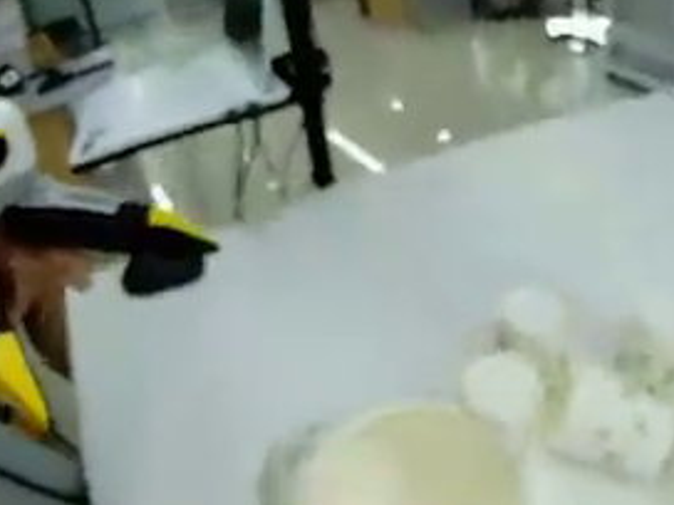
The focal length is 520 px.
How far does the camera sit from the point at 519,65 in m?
3.75

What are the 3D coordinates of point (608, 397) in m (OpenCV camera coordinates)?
(0.179, 0.089, 0.302)

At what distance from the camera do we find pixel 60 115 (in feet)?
5.31

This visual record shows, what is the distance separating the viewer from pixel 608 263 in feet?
1.68

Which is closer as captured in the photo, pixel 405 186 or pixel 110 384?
pixel 110 384

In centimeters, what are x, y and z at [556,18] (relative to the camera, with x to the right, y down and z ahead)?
(231.0, -242.0, 473.2)

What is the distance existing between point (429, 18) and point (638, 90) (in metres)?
3.37

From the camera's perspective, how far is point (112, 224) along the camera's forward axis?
0.30 meters

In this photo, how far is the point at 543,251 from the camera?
541 mm

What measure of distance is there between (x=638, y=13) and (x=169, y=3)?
510.0cm

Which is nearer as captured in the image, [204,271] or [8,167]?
[8,167]

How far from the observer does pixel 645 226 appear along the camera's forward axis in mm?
560

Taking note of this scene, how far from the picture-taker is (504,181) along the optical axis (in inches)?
26.42

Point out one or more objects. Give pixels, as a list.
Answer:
- cup (417,476)

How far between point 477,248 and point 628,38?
6.057 feet

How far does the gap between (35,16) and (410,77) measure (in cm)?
441.2

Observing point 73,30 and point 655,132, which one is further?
point 73,30

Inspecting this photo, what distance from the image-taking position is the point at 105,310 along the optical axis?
20.96 inches
